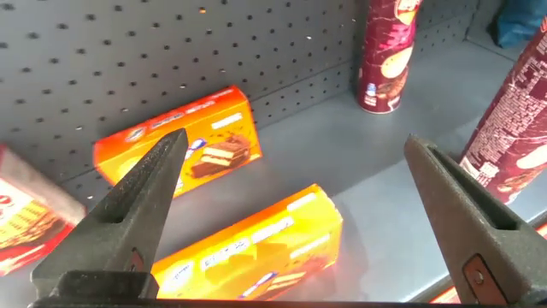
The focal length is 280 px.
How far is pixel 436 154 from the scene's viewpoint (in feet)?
0.349

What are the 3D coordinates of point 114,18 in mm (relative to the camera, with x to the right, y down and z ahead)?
(-139, -120, 238)

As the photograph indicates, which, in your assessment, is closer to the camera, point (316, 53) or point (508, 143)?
point (508, 143)

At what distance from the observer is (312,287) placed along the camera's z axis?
272mm

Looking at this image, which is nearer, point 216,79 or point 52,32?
point 52,32

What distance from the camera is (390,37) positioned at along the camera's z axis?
333 millimetres

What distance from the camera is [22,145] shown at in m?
0.277

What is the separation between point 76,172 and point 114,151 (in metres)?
0.079

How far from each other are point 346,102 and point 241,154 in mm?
191

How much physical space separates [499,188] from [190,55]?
0.348 meters

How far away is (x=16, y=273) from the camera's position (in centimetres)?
30.5

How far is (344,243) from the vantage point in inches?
11.71

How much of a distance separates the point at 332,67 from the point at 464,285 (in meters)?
0.365

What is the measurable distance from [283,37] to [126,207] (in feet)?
0.987

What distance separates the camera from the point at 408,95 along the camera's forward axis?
0.446m

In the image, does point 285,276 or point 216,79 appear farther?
point 216,79

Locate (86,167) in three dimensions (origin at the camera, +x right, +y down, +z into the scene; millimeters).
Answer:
(-225, 11, 330)

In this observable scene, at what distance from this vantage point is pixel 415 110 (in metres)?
0.423

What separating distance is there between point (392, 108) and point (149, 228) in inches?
15.99

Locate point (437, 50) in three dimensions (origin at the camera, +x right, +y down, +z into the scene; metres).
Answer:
(0.291, -0.192, 0.498)

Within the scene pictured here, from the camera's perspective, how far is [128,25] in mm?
247
